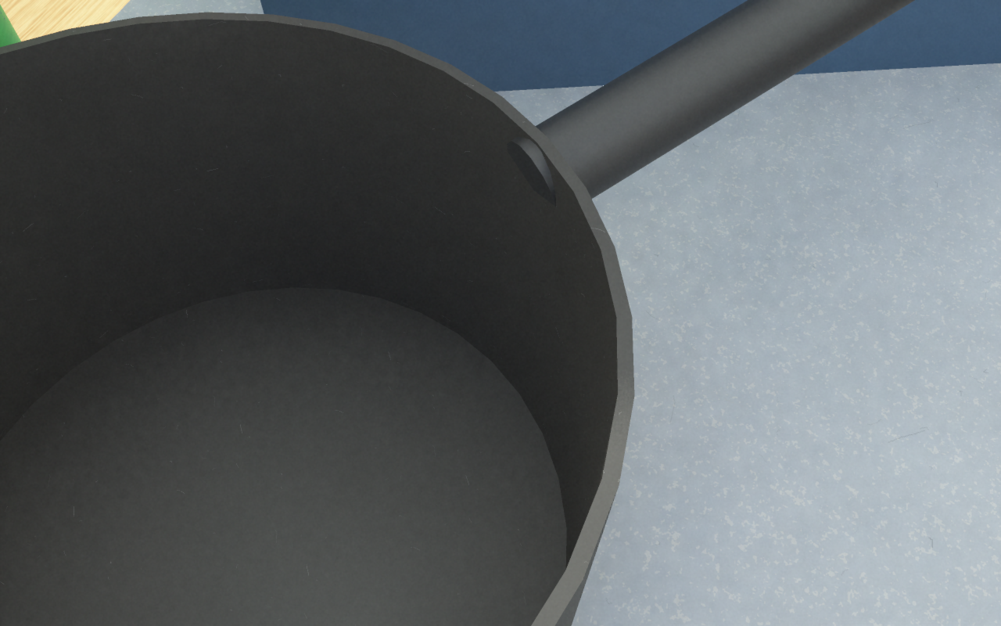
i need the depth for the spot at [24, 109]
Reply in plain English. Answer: It's about 22cm away.
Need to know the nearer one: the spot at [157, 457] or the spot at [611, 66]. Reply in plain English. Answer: It looks like the spot at [157, 457] is nearer.
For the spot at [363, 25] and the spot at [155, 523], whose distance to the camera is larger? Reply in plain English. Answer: That would be the spot at [363, 25].
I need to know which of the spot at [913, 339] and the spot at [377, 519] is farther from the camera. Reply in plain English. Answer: Looks like the spot at [913, 339].
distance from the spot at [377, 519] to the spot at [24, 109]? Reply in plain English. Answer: Roughly 15cm.
